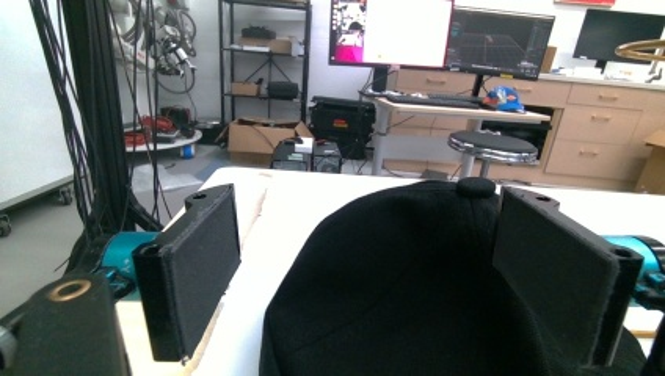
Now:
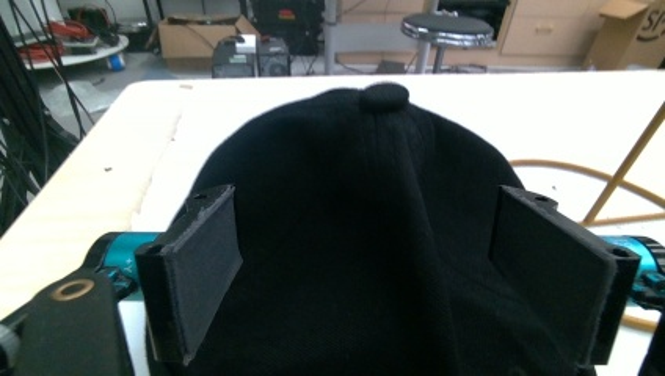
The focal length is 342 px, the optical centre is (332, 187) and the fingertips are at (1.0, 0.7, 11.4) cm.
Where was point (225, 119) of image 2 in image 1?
[302, 204]
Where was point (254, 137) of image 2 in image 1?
[367, 209]
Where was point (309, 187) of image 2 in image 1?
[410, 254]
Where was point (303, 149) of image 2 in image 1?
[408, 224]
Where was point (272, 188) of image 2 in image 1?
[379, 252]
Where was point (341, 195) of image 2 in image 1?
[437, 262]
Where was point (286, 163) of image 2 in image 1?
[393, 233]
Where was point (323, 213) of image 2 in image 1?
[421, 277]
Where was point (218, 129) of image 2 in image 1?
[297, 211]
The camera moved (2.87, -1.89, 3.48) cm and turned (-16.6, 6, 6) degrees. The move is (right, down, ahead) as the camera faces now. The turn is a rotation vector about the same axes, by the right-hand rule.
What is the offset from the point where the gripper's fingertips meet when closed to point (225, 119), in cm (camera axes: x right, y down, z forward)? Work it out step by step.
Same point in image 1: (302, 204)
Lens distortion: small
With the camera's turn undone = (302, 204) rotated by (16.6, -6, -6) degrees = (261, 108)
Shift in x = 261 − 225 = 36 px
Pixels from centre = 261 − 332 = -71 px
Depth = (focal length × move right − pixels from centre × move ahead) ÷ shift = (342 × 2.87 − (-71) × 3.48) ÷ 36 = (981.54 − (-247.08)) ÷ 36 = 1228.62 ÷ 36 = 34.1 cm
Right of the camera = (x − centre x) × depth ÷ focal length = (225 − 332) × 34.1 ÷ 342 = -10.7 cm
Down from the camera = (y − centre y) × depth ÷ focal length = (119 − 187) × 34.1 ÷ 342 = -6.8 cm
From the fingertips = (right, down, depth) − fingertips = (-10.7, -6.8, 34.1) − (1.0, 0.7, 11.4) = (-11.7, -7.5, 22.7) cm
Is that point where the fingertips would close? no
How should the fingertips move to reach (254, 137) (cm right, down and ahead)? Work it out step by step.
Same point in image 1: (367, 209)
Lens distortion: small
With the camera's turn undone = (367, 209) rotated by (16.6, -6, -6) degrees = (328, 107)
Shift in x = 328 − 254 = 74 px
Pixels from centre = 328 − 332 = -4 px
Depth = (focal length × move right − pixels from centre × move ahead) ÷ shift = (342 × 2.87 − (-4) × 3.48) ÷ 74 = (981.54 − (-13.92)) ÷ 74 = 995.46 ÷ 74 = 13.5 cm
Right of the camera = (x − centre x) × depth ÷ focal length = (254 − 332) × 13.5 ÷ 342 = -3.1 cm
Down from the camera = (y − centre y) × depth ÷ focal length = (137 − 187) × 13.5 ÷ 342 = -2.0 cm
From the fingertips = (right, down, depth) − fingertips = (-3.1, -2.0, 13.5) − (1.0, 0.7, 11.4) = (-4.1, -2.7, 2.1) cm
Is that point where the fingertips would close? no
